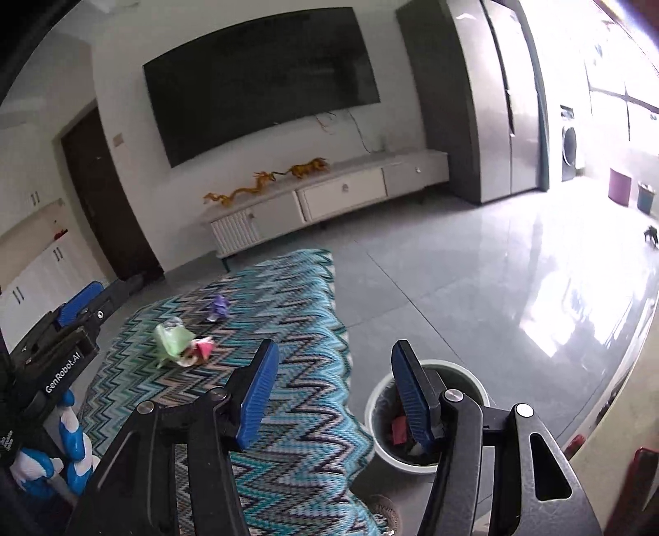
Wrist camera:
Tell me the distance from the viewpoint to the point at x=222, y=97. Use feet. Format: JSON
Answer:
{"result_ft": 4.0}
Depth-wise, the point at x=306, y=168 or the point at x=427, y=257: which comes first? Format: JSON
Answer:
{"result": "point at x=427, y=257"}
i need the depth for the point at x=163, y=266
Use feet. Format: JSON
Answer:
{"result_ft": 5.7}
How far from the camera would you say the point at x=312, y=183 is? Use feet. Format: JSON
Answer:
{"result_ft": 4.9}
